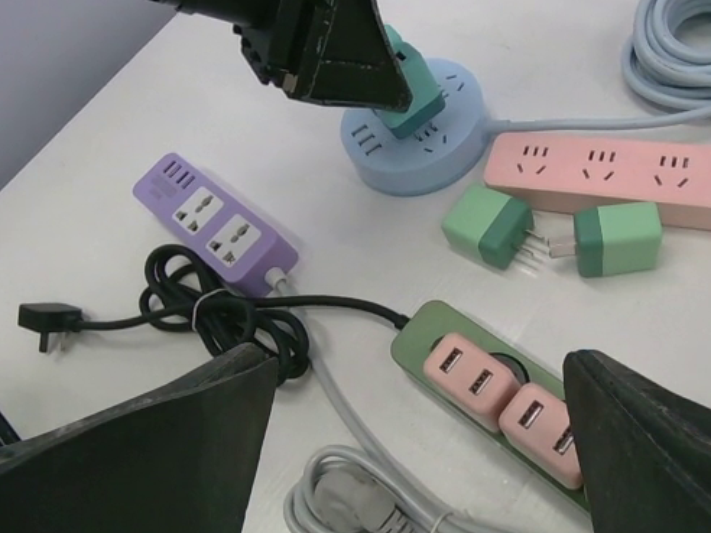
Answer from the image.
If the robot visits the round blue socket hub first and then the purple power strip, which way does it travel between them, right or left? left
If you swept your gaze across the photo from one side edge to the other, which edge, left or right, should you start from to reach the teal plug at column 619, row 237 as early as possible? right
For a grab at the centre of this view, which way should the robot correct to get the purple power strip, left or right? left
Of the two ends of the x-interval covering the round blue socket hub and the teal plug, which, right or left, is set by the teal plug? right
